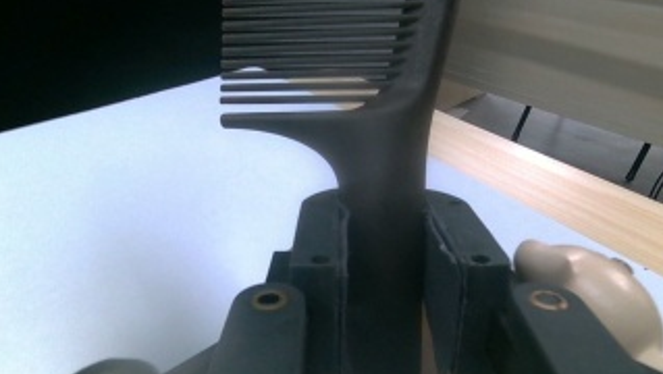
**I wonder if the surface at (639, 210) is further away from the camera than the dark plastic wide-toothed comb at (383, 161). Return a boolean.**
True

**The surface at (512, 55) is how far from the camera in mm? Answer in a sentence.**
In this image, the depth of the surface at (512, 55) is roughly 1441 millimeters.

**What depth does the camera see the surface at (196, 262) at in mm? Answer in a sentence.**
The camera is separated from the surface at (196, 262) by 232 millimeters.

**At what distance from the camera does the surface at (181, 229) appear in mm? Answer in a sentence.**
Looking through the camera, the surface at (181, 229) is about 256 millimeters away.

